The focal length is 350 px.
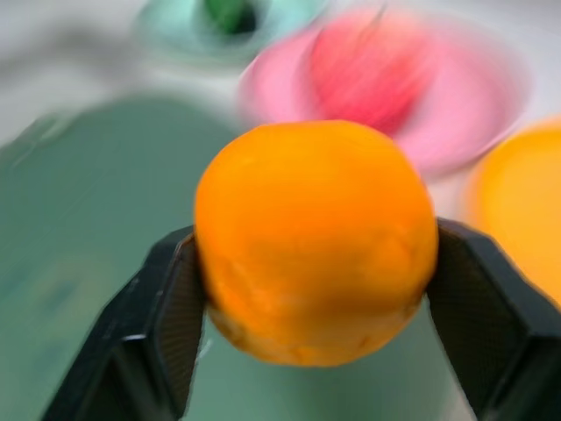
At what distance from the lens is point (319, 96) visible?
0.209 m

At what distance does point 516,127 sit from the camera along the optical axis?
0.774 feet

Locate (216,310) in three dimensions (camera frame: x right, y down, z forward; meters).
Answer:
(-0.014, 0.024, 0.082)

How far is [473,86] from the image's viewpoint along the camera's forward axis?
0.826 ft

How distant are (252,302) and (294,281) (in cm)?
1.0

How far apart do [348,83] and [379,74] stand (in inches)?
0.75

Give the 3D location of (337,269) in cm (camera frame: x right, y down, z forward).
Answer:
(1.2, 1.2, 7.0)

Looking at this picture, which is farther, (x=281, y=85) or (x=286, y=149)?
(x=281, y=85)

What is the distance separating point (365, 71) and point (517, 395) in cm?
18.0

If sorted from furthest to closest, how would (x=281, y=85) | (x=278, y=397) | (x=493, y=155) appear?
(x=281, y=85), (x=493, y=155), (x=278, y=397)

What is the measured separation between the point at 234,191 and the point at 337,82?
0.495 feet

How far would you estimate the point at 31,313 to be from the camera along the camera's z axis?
0.175m

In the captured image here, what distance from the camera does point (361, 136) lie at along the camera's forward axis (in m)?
0.083

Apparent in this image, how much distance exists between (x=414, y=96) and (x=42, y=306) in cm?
24.7

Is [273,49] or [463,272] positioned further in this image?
[273,49]

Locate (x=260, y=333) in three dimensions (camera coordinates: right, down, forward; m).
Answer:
(-0.003, 0.027, 0.074)

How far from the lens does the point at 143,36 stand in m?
0.370

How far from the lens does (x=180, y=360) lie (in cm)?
6.8

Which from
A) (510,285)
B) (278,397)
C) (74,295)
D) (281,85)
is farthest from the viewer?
(281,85)

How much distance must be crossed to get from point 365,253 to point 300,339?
0.90 inches

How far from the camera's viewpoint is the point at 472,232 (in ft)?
0.252

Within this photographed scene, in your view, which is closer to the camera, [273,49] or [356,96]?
[356,96]

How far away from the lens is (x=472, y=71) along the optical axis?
0.259 m
